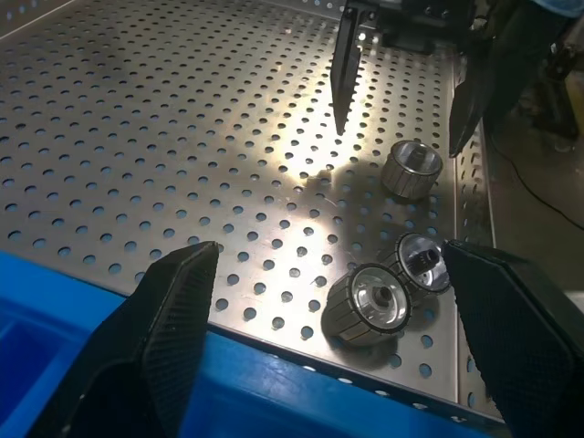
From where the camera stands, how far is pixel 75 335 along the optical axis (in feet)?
0.381

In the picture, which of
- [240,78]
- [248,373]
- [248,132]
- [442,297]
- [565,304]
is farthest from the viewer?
[240,78]

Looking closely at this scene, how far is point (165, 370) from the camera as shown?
6.6cm

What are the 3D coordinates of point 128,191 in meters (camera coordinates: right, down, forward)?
(-0.102, -0.018, 0.225)

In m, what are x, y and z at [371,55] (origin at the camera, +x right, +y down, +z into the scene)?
(0.086, -0.176, 0.379)

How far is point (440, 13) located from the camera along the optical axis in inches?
7.73

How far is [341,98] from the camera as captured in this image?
241 mm

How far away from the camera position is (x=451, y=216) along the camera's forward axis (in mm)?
247

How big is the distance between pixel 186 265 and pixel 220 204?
0.146 metres

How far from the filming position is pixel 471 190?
0.250 metres

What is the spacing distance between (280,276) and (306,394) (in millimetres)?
99

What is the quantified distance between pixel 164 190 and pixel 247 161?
60 millimetres

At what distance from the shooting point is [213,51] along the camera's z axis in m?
0.344

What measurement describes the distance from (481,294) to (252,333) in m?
0.120

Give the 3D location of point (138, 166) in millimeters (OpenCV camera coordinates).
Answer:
(-102, -36, 239)

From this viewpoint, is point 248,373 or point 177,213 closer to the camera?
point 248,373

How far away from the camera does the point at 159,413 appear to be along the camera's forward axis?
63mm

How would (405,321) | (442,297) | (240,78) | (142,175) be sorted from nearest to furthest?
(405,321)
(442,297)
(142,175)
(240,78)

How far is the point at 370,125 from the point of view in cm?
29.9

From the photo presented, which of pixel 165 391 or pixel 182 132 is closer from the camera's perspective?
pixel 165 391

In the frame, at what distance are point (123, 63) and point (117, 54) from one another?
18mm

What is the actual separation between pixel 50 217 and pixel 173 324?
0.180 m
